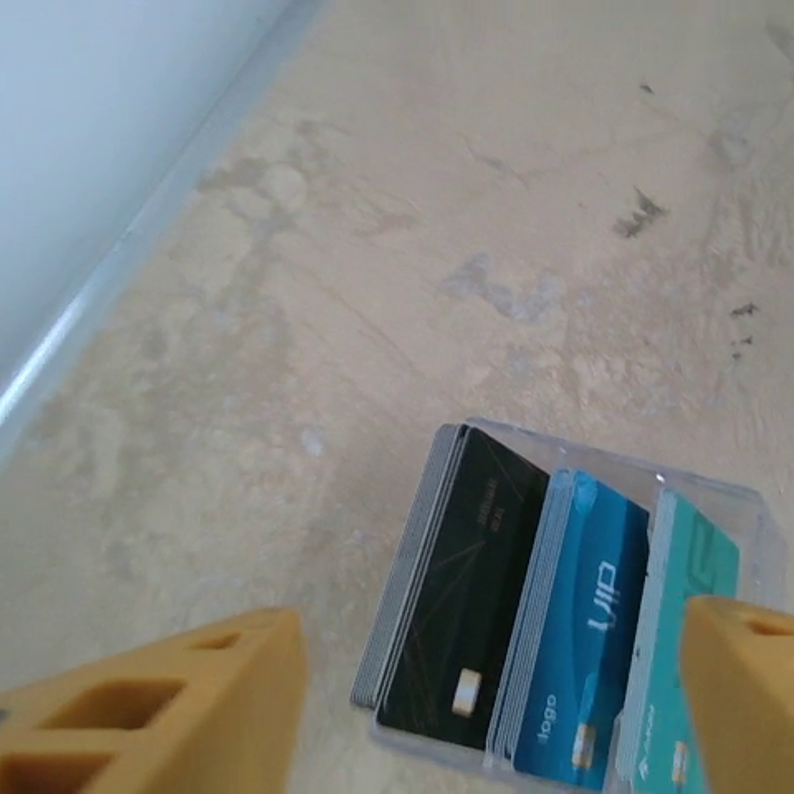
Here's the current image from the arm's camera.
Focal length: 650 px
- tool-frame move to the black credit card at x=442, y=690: Left: 1.2cm; down: 8.5cm; forward: 5.8cm
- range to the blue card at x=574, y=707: 18.7cm
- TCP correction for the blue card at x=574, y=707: Right: 2.6cm; down: 9.3cm
